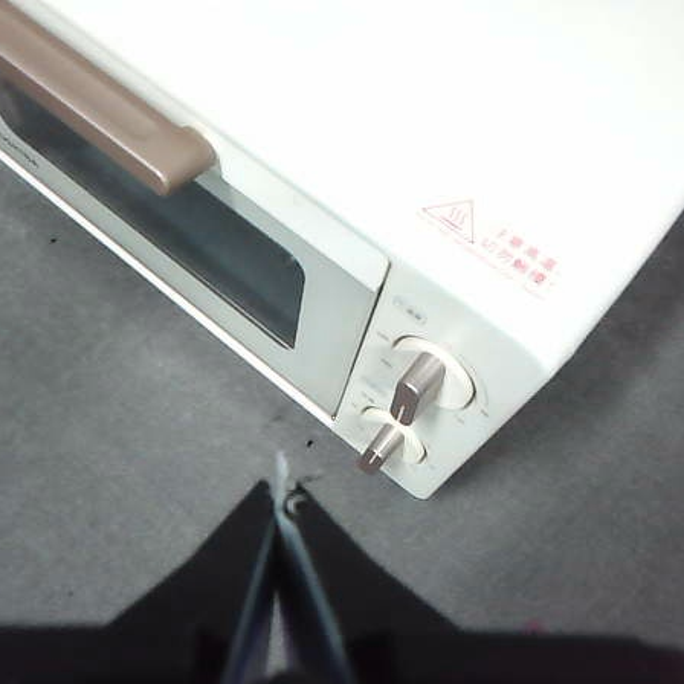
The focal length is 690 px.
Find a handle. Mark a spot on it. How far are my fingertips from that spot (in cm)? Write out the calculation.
Where the fingertips would meet: pixel (280, 497), depth ≈ 13.4 cm
Handle: pixel (162, 153), depth ≈ 25.2 cm
Forward = object depth - fingertip depth = 25.2 - 13.4 = 11.8 cm
Right of the fingertips ≈ -4.3 cm
Down from the fingertips ≈ -10.3 cm
Total distance = √(forward² + right² + down²) = √(11.8² + (-4.3)² + (-10.3)²) = 16.2 cm
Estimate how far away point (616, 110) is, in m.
0.26
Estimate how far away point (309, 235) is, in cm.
25.9
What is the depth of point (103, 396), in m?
0.42
